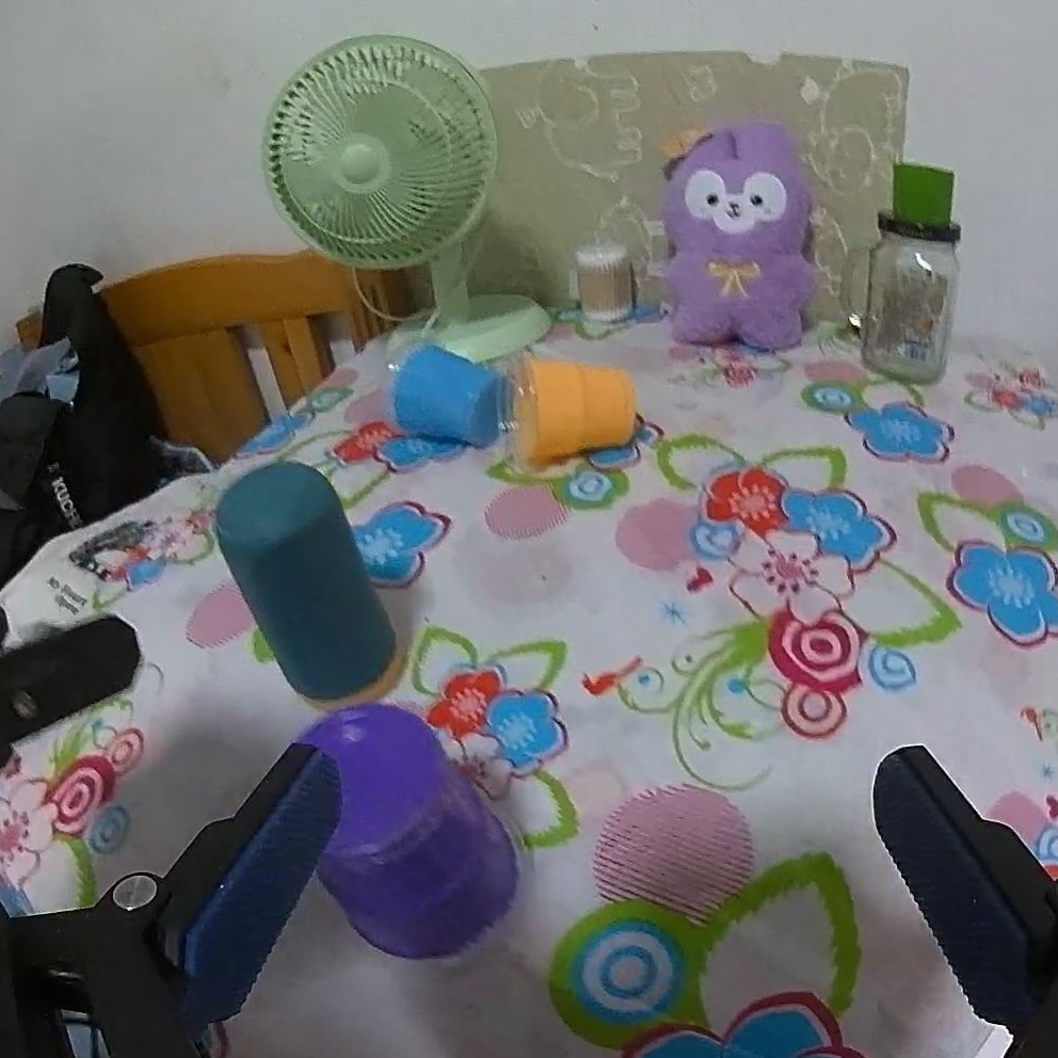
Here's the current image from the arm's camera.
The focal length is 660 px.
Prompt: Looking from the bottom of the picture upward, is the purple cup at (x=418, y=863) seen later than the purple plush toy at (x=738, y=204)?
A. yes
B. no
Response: B.

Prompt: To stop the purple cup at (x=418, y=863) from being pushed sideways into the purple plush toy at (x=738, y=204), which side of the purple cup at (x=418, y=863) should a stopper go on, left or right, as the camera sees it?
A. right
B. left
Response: A.

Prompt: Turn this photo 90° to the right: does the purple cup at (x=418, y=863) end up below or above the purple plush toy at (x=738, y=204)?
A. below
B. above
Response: B.

